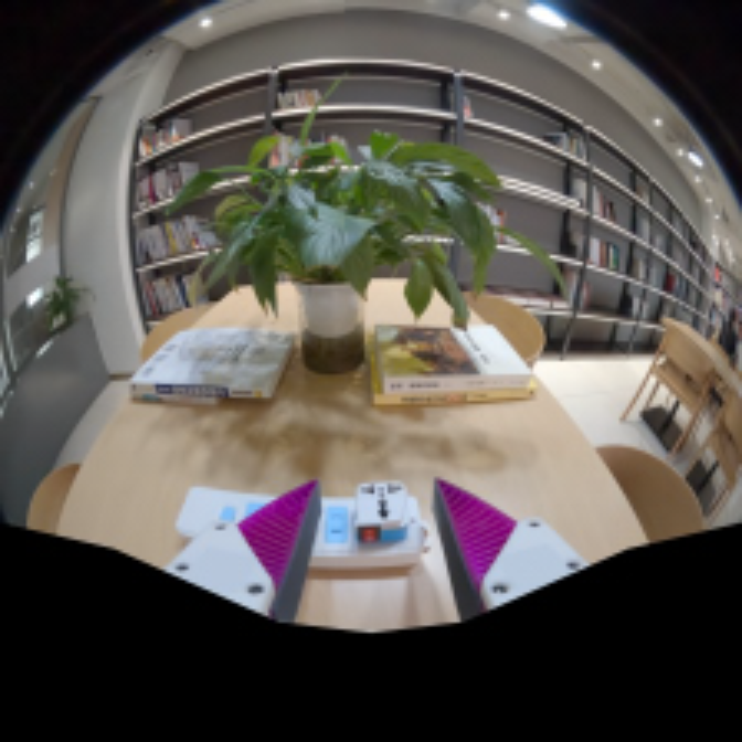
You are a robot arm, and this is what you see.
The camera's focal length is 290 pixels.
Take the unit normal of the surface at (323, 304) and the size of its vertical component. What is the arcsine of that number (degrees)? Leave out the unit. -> 5
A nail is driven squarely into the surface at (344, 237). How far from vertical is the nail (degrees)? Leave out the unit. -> 28
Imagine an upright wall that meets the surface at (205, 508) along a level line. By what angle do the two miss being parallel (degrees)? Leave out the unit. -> 90
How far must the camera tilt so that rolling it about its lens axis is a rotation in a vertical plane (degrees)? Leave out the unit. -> 32
